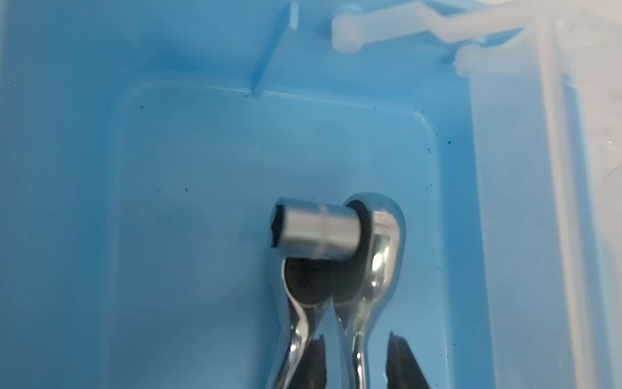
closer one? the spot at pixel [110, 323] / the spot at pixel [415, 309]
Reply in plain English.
Going with the spot at pixel [110, 323].
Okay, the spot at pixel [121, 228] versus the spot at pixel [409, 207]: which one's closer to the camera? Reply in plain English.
That's the spot at pixel [121, 228].
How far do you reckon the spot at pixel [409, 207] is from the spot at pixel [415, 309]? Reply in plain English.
I get 4.4 cm.
